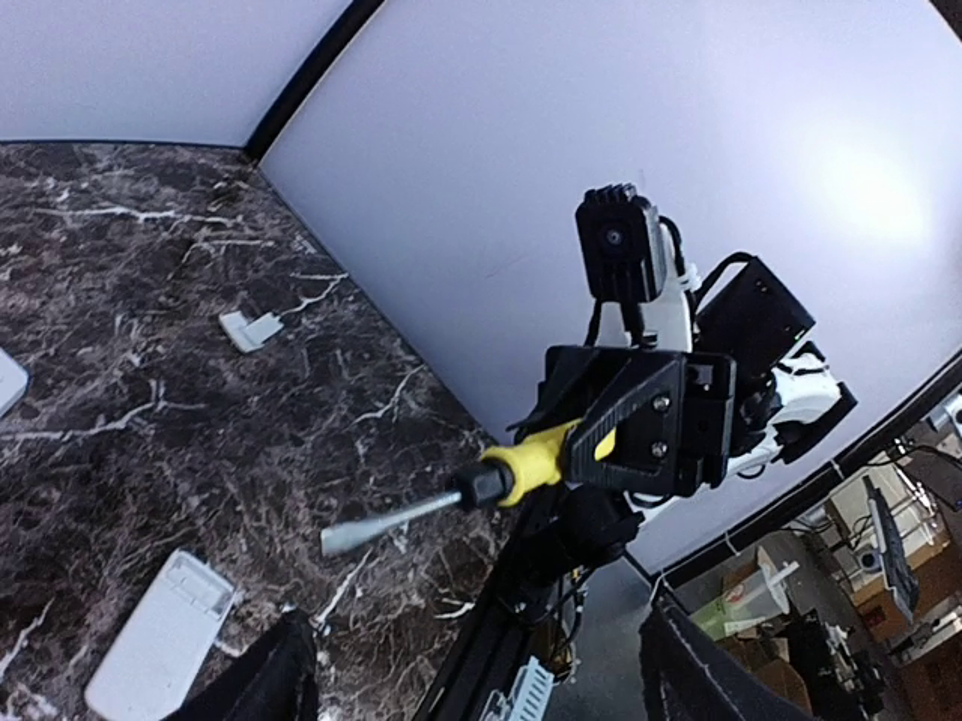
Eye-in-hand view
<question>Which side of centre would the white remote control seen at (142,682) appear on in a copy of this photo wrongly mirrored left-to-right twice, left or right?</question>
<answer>left</answer>
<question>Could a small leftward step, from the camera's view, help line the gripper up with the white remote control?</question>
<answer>yes</answer>
